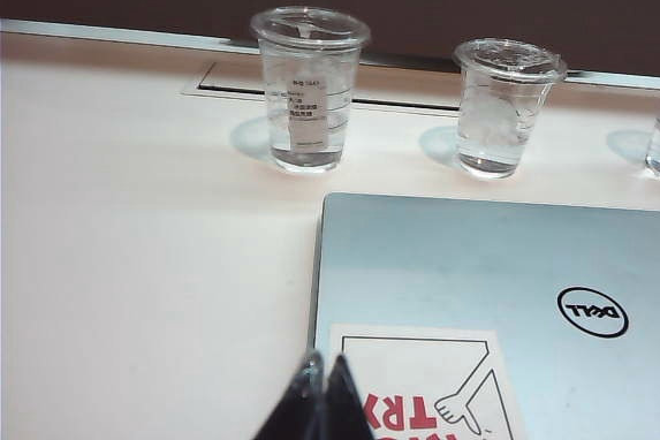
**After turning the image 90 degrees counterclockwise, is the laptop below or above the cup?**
above

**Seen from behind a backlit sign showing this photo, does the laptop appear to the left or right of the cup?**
left

